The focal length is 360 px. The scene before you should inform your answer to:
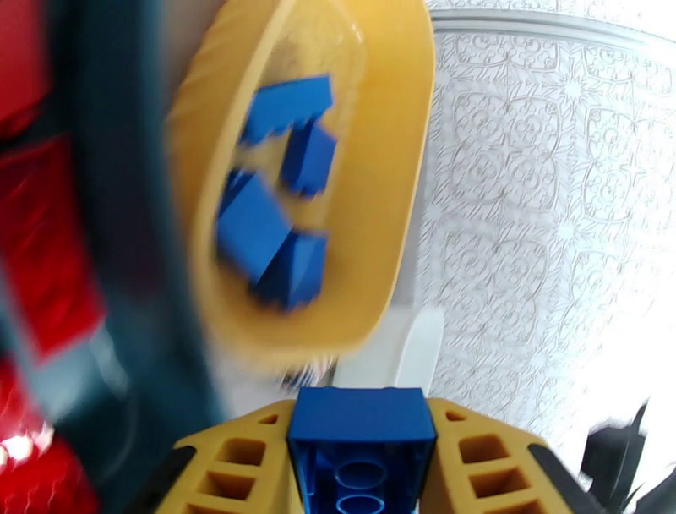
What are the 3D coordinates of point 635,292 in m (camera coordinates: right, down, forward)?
(0.440, 0.064, 0.399)

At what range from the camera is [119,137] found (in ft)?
0.229

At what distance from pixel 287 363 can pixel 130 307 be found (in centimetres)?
6.8

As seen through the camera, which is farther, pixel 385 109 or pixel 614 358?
pixel 614 358

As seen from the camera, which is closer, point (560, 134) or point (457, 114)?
point (560, 134)

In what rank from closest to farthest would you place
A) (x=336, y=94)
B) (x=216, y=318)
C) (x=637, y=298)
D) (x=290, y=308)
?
(x=216, y=318) < (x=290, y=308) < (x=336, y=94) < (x=637, y=298)

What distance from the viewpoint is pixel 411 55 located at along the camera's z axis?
23.2 cm

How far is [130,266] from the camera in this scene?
8.5 cm

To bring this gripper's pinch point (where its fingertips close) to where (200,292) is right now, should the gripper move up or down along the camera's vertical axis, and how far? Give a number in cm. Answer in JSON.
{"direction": "up", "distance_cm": 3.7}

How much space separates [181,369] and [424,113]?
0.740 ft

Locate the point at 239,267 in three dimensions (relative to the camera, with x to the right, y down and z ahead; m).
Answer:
(-0.047, 0.007, 0.149)

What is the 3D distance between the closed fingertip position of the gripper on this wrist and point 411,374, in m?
0.350

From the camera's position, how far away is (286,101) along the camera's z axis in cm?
14.8

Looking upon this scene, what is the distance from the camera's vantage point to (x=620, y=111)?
36.5cm

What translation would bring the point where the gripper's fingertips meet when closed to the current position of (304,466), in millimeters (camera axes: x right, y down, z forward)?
(-12, -1, -23)

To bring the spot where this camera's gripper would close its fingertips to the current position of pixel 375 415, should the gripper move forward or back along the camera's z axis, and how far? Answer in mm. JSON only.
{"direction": "back", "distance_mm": 19}

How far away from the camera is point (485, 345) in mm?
523

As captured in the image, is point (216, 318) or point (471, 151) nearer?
point (216, 318)

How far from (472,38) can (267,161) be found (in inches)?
17.37

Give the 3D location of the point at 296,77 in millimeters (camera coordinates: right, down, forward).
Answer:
(-32, -106, 197)

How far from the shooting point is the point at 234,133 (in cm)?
9.3

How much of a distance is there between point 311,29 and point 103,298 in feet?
0.650

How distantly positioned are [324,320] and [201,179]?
13.2 centimetres

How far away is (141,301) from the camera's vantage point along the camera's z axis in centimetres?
8.8

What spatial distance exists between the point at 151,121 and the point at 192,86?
0.218 ft

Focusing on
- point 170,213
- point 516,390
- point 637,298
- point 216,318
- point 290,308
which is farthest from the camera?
point 516,390

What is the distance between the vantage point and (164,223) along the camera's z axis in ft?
0.244
